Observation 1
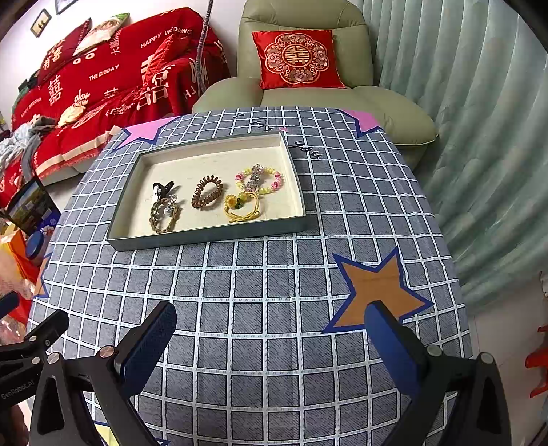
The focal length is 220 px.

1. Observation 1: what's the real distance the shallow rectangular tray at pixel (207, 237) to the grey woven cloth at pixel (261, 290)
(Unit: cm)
10.1 centimetres
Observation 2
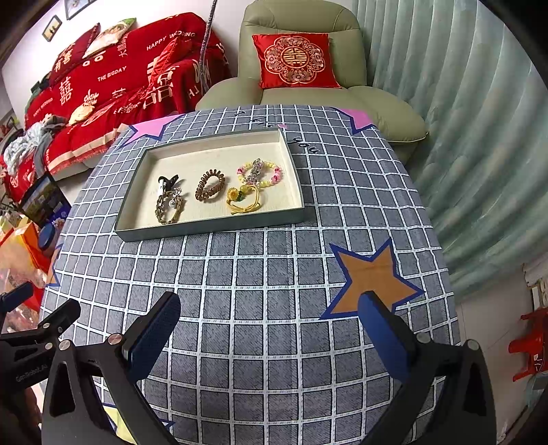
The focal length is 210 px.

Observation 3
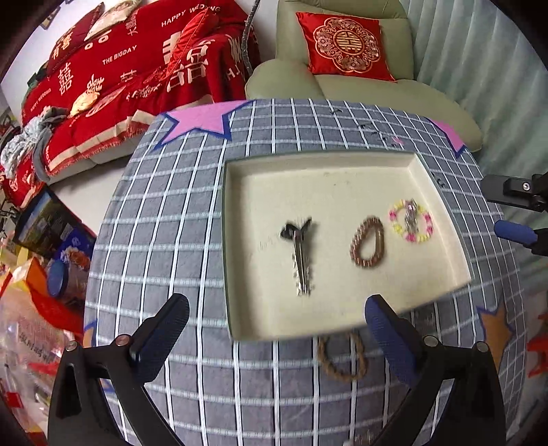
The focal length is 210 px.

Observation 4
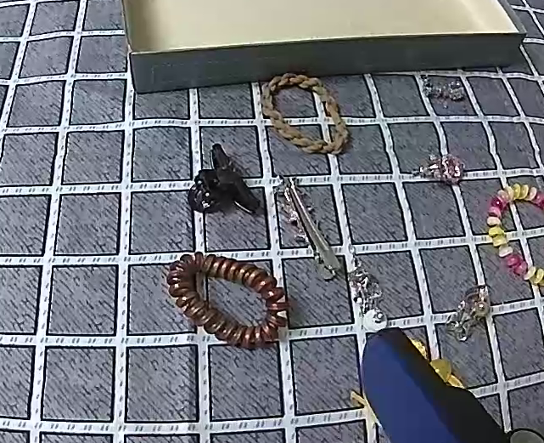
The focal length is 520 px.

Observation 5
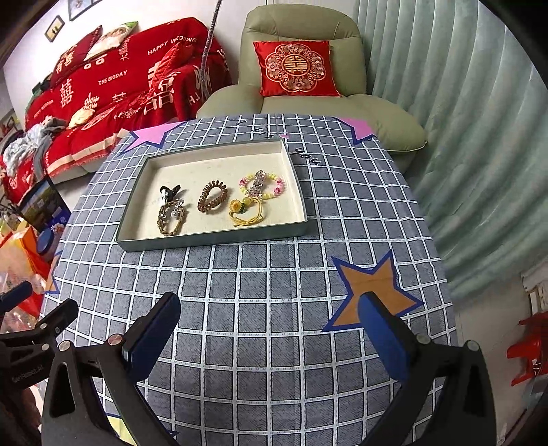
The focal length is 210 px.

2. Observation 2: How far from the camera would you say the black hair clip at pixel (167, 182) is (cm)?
Somewhere near 33.0 centimetres.
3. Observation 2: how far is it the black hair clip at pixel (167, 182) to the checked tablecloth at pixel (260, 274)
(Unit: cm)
Somewhere around 22.8 centimetres.
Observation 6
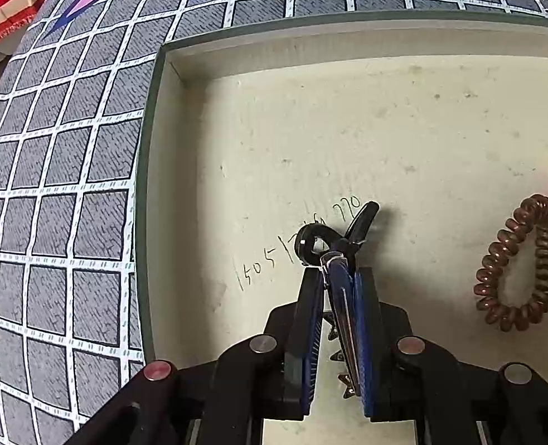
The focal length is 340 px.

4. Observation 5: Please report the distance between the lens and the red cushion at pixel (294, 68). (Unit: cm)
Around 80.5 centimetres.
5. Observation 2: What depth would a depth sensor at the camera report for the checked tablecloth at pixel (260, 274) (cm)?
It's 26.6 centimetres away.
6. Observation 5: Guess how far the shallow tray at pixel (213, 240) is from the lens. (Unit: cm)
It's 28.9 centimetres away.
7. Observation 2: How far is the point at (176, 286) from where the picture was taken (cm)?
25.6 centimetres.
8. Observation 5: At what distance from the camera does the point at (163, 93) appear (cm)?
Maybe 72.0 centimetres.
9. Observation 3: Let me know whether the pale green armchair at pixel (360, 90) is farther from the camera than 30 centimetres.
Yes
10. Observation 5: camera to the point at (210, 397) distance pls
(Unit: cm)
Close to 18.7 centimetres.
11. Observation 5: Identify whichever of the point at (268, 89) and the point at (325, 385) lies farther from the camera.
Farther: the point at (268, 89)
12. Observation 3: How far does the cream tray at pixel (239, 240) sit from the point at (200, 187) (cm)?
Roughly 10.4 centimetres.
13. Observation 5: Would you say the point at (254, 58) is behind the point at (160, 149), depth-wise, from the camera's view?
Yes
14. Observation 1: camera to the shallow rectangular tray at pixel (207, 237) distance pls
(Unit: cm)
That's 28.9 centimetres.
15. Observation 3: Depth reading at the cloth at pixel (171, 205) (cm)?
Around 26.4 centimetres.
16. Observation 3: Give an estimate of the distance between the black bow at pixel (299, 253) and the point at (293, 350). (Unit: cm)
Looks like 9.8 centimetres.
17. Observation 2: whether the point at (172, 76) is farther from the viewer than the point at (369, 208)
Yes
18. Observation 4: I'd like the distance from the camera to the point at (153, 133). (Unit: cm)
29.7 centimetres from the camera.
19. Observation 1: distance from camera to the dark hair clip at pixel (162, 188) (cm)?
It's 33.5 centimetres away.
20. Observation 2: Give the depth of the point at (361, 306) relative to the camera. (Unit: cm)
The point at (361, 306) sits about 9.5 centimetres away.
